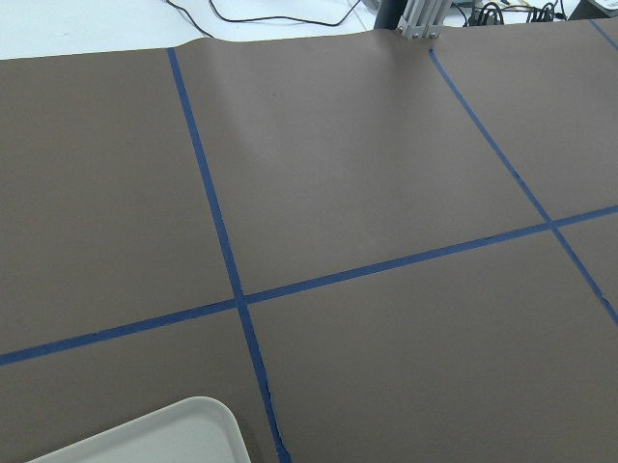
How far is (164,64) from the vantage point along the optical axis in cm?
60.8

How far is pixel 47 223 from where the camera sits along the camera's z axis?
456 mm

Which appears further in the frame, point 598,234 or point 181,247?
point 598,234

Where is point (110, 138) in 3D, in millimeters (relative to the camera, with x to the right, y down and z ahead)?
(-233, -112, 526)

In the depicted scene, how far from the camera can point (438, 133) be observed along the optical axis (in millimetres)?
623

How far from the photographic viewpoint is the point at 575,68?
76.9 cm

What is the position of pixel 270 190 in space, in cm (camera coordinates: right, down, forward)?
(-4.5, -5.1, 52.4)

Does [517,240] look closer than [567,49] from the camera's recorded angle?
Yes

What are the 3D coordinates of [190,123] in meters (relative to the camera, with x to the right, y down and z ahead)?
(-0.148, -0.137, 0.559)

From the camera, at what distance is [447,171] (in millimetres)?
587

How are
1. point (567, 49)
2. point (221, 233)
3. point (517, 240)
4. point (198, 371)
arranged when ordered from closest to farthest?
point (198, 371) → point (221, 233) → point (517, 240) → point (567, 49)

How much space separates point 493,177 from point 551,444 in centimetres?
32.3

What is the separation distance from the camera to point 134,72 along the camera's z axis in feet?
1.934

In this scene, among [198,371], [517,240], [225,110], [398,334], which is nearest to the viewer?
[198,371]

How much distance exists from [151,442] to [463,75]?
653mm

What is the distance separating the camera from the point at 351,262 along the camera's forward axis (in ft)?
1.603

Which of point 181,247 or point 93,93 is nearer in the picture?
point 181,247

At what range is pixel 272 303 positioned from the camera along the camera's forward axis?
1.473ft

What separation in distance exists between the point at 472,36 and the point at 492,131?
9.09 inches

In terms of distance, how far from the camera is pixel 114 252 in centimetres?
45.1

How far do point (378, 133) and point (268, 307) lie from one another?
0.292 metres

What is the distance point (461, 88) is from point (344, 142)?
235 mm

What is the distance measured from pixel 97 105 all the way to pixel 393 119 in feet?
1.259
